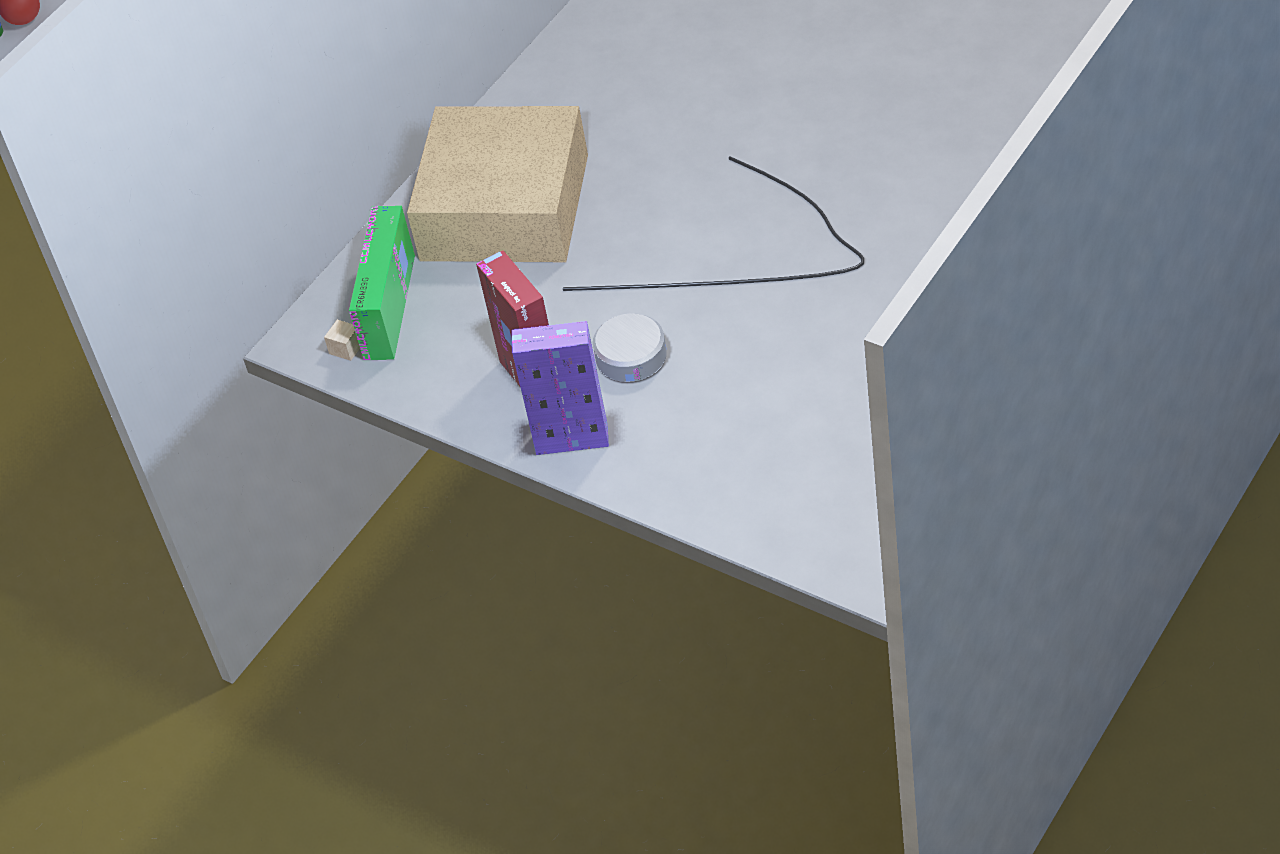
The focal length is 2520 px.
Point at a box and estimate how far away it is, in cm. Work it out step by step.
Pixel: (499, 183)
Opposite edges: (415, 183), (581, 183)
Apparent size = 581 - 415 = 166 px
Actual size ≈ 20.7 cm
Distance from the camera = focal length * actual size / apparent size = 2520 * 20.7 / 166 = 314.2 cm
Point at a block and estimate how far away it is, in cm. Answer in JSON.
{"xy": [342, 340], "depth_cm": 302.3}
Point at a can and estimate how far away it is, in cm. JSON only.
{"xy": [629, 347], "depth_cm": 295.4}
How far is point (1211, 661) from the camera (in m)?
3.639
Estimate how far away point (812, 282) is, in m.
3.035
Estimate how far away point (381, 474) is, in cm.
399.0
